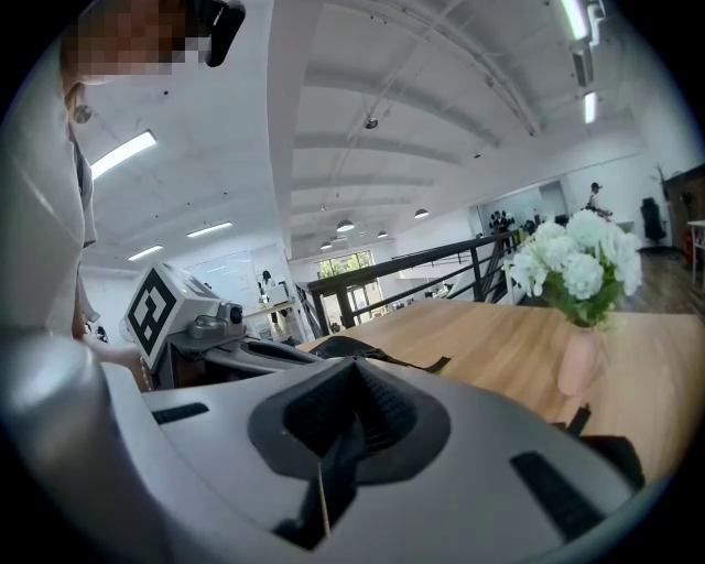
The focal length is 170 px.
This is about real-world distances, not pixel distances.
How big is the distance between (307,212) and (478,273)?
15.396 ft

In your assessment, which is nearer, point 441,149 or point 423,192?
point 441,149

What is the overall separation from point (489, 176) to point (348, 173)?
430.9 cm

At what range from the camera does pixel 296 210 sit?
4657mm

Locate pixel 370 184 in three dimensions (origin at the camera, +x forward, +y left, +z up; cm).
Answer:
(450.5, -47.8, 273.5)

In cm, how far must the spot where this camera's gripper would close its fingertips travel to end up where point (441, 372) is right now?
35.3

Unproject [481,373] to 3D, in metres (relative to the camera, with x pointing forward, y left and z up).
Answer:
(0.276, -0.276, -0.209)

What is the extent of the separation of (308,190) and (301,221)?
52.61 inches

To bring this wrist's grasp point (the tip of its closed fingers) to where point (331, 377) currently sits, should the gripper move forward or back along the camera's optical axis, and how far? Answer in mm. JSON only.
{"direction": "back", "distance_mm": 22}

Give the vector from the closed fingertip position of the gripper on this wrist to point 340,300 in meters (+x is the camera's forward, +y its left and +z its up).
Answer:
(0.810, 0.068, -0.075)

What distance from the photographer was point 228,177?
9.126ft

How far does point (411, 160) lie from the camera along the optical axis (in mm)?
3935

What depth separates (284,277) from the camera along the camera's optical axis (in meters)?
4.868

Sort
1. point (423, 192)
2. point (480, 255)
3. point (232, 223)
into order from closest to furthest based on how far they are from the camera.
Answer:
1. point (480, 255)
2. point (232, 223)
3. point (423, 192)

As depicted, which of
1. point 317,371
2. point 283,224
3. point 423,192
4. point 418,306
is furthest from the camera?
point 423,192

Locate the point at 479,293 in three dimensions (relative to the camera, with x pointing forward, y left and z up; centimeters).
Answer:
(146.6, -128.6, -16.7)

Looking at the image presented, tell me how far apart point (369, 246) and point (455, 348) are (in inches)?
235.23

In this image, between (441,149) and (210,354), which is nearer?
(210,354)

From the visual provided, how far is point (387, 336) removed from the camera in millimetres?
607

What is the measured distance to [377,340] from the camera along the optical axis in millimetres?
592

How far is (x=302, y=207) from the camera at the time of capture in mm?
4677

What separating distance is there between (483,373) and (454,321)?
0.304m

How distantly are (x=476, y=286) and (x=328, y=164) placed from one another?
4000mm

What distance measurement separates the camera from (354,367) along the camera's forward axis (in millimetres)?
100

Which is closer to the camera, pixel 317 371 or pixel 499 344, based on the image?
pixel 317 371

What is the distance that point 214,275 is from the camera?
13.197 feet

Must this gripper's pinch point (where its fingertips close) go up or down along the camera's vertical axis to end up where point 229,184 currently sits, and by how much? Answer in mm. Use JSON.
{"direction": "up", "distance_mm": 2187}
